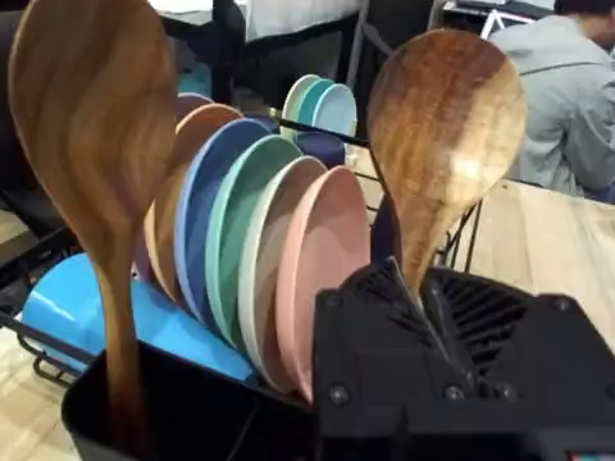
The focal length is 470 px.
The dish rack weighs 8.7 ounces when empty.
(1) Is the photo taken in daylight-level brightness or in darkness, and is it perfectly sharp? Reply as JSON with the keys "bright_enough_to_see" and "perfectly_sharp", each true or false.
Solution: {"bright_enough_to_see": true, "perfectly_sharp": false}
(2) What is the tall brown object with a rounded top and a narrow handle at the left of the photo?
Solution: A wooden spoon
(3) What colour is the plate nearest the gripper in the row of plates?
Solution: Pink
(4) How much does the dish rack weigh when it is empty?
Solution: The empty dish rack weighs 8.7 ounces.
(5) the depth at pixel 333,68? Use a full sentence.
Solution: The range from the camera to pixel 333,68 is 232.2 cm.
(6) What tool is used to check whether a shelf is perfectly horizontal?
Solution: A spirit level
